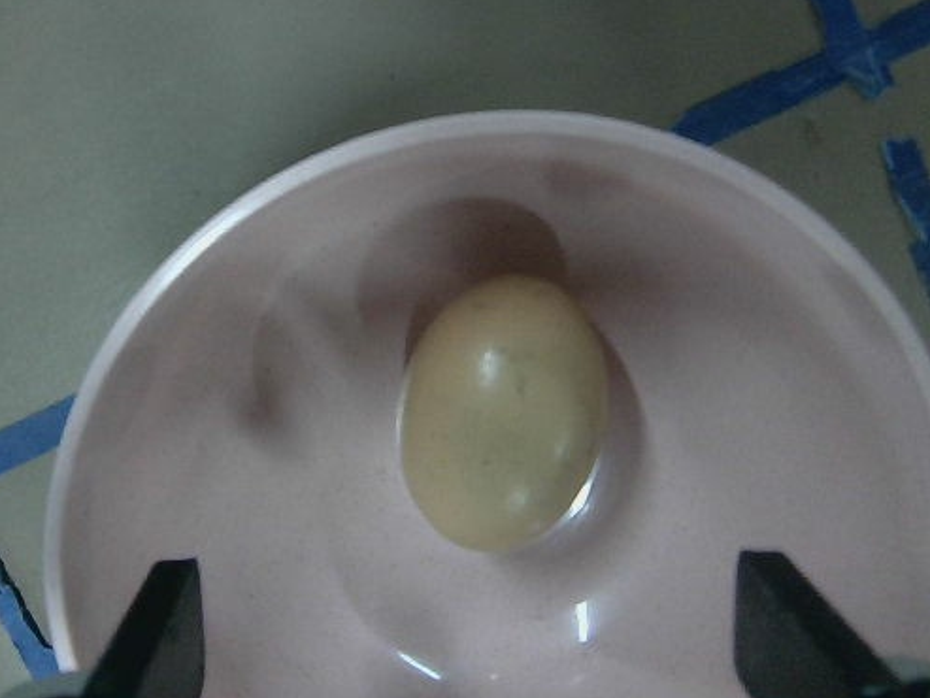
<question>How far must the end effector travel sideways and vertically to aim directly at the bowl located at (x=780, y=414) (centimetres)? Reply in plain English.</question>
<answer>The offset is 6.5 cm right and 2.6 cm up.</answer>
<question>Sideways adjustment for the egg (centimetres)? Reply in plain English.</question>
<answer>0.9 cm right, more or less.</answer>
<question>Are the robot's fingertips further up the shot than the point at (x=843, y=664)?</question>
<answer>Yes.</answer>
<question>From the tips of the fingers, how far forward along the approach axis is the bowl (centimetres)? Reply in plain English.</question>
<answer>Looks like 1.6 cm.</answer>
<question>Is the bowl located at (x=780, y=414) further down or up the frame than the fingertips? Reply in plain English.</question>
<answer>The bowl located at (x=780, y=414) is further up in the frame.</answer>
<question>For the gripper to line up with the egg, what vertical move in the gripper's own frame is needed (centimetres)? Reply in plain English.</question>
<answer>Roughly 2.9 cm up.</answer>
